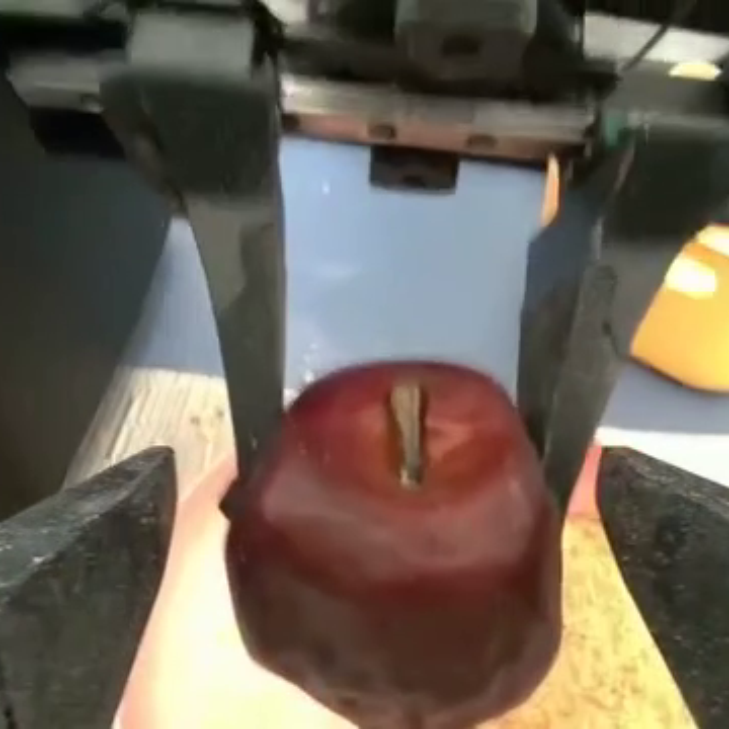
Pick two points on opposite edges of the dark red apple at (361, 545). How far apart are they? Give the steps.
Real size ≈ 5.3 cm
Endpoints: (227, 545), (559, 545)
Apparent size = 559 - 227 = 332 px
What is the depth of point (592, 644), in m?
0.20
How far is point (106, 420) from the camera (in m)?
0.26
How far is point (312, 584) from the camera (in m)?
0.10
